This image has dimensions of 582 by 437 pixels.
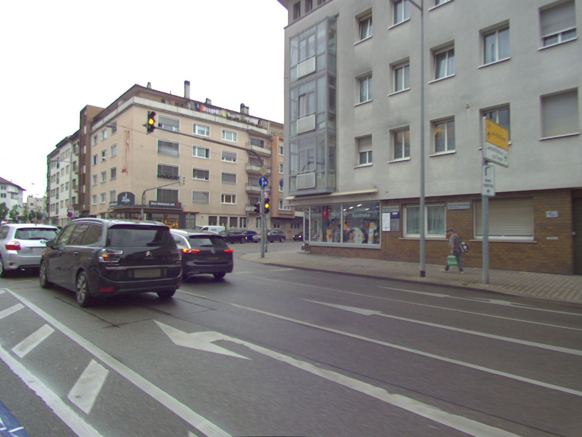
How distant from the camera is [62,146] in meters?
64.8

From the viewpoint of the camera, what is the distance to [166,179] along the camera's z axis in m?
42.6

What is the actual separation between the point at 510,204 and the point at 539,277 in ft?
9.72

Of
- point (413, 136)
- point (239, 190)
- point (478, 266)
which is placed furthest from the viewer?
point (239, 190)

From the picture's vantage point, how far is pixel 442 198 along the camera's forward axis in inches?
589

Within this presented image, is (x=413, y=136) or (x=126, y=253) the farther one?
(x=413, y=136)

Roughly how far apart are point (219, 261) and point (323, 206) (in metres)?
11.5

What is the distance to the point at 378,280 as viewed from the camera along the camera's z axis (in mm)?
12035

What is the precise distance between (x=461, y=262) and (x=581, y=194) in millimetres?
4204

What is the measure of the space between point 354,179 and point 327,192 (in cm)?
157

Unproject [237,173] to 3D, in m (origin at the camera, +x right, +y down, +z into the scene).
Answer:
(-7.42, -5.99, 49.90)

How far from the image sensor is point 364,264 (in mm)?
15568

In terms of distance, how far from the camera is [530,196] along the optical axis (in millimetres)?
12890

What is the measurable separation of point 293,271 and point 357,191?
17.9 ft

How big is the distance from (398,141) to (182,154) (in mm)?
33050

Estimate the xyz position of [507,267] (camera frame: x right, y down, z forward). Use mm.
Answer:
(7654, 1693, 13220)

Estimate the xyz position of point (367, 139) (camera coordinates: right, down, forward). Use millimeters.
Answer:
(3659, -3684, 17667)

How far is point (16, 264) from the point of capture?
9.50 metres

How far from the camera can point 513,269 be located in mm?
13077

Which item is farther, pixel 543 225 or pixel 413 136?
pixel 413 136

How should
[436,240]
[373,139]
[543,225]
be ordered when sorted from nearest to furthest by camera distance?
[543,225] < [436,240] < [373,139]

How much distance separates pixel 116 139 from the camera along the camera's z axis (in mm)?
43766
